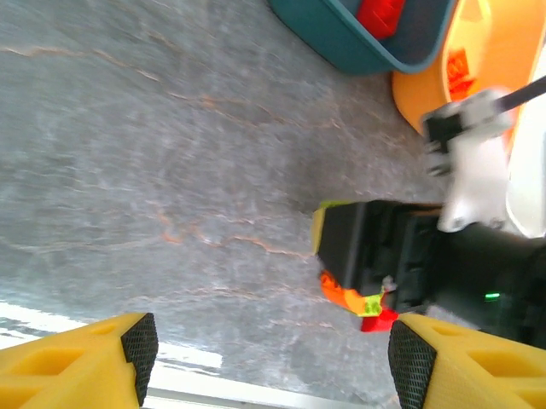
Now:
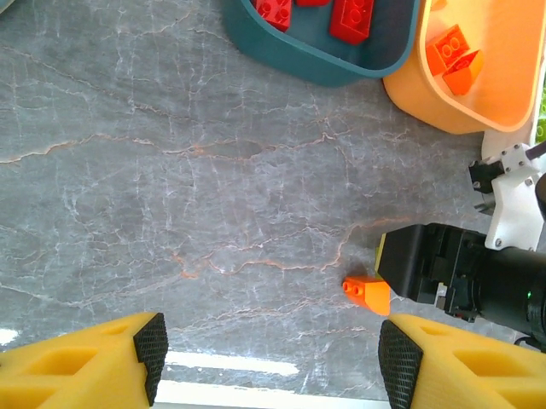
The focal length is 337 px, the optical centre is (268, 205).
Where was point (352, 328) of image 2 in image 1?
[321, 323]
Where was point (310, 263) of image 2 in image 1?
[295, 250]
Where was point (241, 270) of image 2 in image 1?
[227, 244]
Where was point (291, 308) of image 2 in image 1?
[268, 294]
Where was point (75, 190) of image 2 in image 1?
[56, 110]
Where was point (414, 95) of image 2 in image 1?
[422, 103]
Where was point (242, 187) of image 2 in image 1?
[244, 154]
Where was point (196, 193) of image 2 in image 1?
[196, 149]
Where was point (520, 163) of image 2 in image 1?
moved
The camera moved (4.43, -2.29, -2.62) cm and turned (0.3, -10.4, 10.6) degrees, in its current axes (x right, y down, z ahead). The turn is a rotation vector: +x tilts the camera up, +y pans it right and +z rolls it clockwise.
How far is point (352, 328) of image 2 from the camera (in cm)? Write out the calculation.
Same point in image 1: (321, 323)
Lens distortion: small
With the camera's turn undone = (321, 323) rotated by (-0.3, 10.4, -10.6) degrees = (409, 313)
Parallax in x = 409 - 352 = 57 px
Pixels from centre = 409 - 268 = 141 px
Depth = (focal length × move right - pixels from centre × move ahead) / parallax = (337 × 4.43 - 141 × (-2.62)) / 57 = (1492.91 - (-369.42)) / 57 = 1862.33 / 57 = 32.7 cm
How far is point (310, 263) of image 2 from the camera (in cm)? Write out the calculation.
Same point in image 1: (295, 250)
Lens distortion: small
With the camera's turn undone = (295, 250) rotated by (-0.3, 10.4, -10.6) degrees = (366, 242)
Parallax in x = 366 - 310 = 56 px
Pixels from centre = 366 - 268 = 98 px
Depth = (focal length × move right - pixels from centre × move ahead) / parallax = (337 × 4.43 - 98 × (-2.62)) / 56 = (1492.91 - (-256.76)) / 56 = 1749.67 / 56 = 31.2 cm
